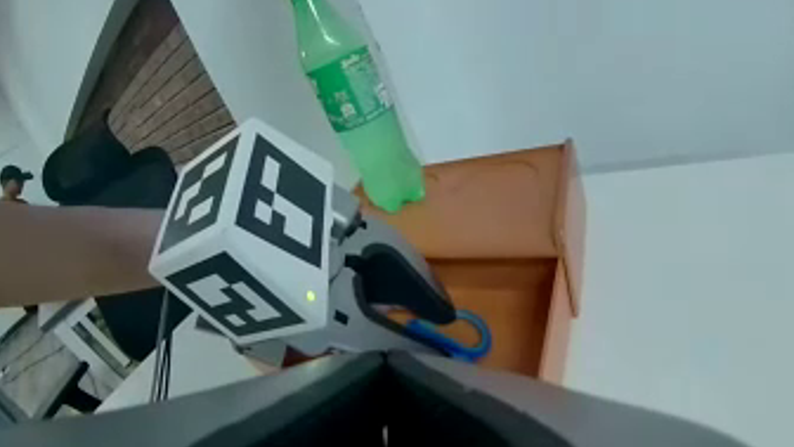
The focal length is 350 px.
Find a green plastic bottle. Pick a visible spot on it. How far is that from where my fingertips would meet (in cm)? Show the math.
Where the fingertips would meet: pixel (364, 347), depth ≈ 10.7 cm
Green plastic bottle: pixel (336, 57), depth ≈ 28.8 cm
Ahead = object depth − fingertip depth = 28.8 − 10.7 = 18.1 cm
Right of the fingertips ≈ -3.4 cm
Down from the fingertips ≈ -15.6 cm
Straight-line distance = √(ahead² + right² + down²) = √(18.1² + (-3.4)² + (-15.6)²) = 24.1 cm
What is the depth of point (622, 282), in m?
0.245
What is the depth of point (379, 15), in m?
0.467
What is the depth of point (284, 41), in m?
0.504
